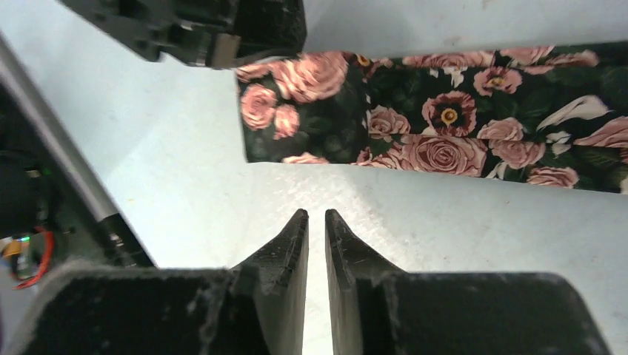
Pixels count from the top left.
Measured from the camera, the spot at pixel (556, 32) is 14 cm away.
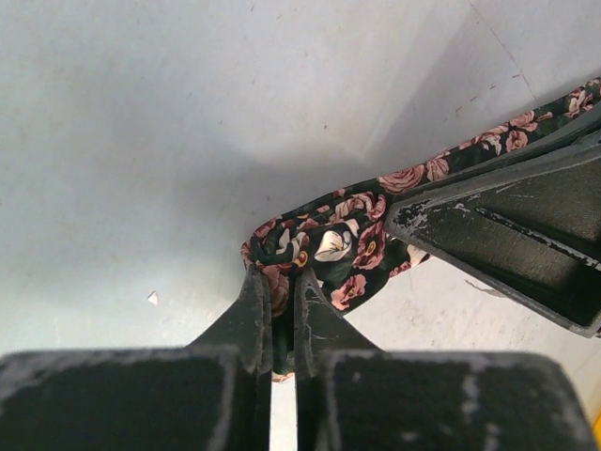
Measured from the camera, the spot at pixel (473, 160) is 20 cm away.
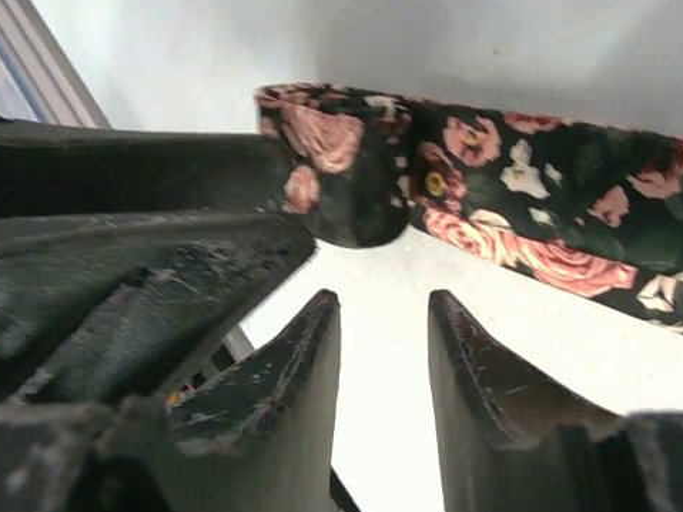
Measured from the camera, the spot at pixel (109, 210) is 18 cm away.
